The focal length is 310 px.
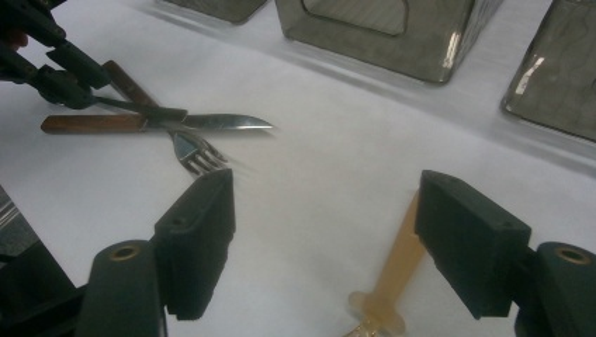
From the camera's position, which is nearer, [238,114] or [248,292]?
[248,292]

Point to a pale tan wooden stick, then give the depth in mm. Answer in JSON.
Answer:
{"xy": [397, 270], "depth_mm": 149}

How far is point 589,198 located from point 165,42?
355 millimetres

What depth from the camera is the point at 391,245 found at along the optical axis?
16.4cm

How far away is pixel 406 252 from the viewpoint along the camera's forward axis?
0.154 m

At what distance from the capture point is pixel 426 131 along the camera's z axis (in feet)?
0.653

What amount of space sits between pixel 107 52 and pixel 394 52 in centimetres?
28.9

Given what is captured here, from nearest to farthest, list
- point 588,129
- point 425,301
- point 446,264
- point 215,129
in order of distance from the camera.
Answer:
point 446,264, point 425,301, point 588,129, point 215,129

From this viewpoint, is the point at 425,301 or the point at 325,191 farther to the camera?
the point at 325,191

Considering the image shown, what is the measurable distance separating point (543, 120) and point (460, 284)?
0.157m

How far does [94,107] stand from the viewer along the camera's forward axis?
269 millimetres

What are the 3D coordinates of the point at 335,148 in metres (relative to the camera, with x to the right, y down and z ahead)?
(0.025, -0.014, 0.204)

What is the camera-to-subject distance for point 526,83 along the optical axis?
17.2 centimetres

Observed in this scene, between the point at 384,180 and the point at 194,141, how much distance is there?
0.449ft

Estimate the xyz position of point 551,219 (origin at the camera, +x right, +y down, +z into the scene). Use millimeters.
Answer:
(131, 26, 156)

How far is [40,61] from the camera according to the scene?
0.329 meters

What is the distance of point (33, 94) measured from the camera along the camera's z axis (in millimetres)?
297

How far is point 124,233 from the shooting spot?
195 millimetres
